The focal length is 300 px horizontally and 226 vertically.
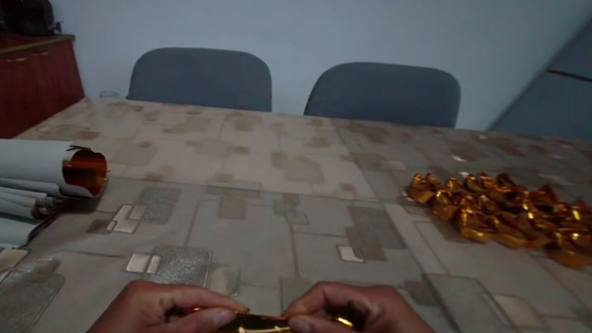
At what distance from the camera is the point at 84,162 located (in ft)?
1.145

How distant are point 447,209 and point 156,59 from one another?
76.9cm

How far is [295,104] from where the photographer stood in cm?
149.9

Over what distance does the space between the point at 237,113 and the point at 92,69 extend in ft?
4.232

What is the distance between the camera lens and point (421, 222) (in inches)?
19.03

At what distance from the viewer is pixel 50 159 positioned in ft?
0.920

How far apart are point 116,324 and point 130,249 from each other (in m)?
0.151

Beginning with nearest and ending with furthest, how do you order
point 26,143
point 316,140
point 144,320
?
point 144,320
point 26,143
point 316,140

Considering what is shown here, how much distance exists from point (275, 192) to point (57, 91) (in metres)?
1.523

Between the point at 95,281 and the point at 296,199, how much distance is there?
11.45 inches

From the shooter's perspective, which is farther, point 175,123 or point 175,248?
point 175,123

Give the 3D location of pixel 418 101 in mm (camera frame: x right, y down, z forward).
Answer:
(309, -230, 873)

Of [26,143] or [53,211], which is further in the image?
[53,211]

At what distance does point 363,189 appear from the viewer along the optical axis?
0.533 meters

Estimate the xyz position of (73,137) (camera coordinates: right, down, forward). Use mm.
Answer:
(-421, -73, 488)

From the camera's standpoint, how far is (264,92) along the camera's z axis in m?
0.855

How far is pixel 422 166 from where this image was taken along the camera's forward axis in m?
0.651

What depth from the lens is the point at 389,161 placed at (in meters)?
0.645

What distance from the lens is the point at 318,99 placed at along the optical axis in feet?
2.755

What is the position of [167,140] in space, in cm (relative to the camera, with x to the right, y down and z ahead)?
(-25.2, -6.8, 54.6)

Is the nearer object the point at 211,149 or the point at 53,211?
the point at 53,211

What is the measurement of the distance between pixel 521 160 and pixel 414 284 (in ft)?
1.800

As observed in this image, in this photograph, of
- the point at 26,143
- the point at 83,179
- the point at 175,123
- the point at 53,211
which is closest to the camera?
the point at 26,143
